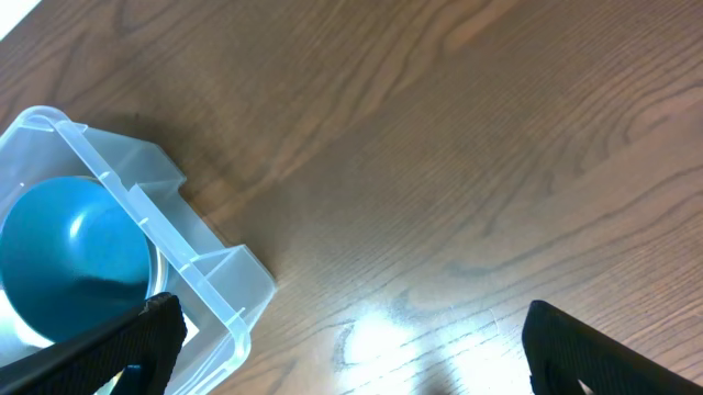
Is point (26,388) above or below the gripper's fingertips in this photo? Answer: Below
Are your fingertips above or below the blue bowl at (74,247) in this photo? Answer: Below
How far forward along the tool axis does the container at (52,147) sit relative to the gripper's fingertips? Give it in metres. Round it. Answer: About 0.24 m
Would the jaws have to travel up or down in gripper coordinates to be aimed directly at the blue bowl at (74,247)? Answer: Down
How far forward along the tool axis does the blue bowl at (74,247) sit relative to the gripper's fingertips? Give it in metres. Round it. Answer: About 0.27 m
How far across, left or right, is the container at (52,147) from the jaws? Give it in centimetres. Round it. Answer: 28 cm left
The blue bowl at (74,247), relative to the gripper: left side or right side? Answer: Left
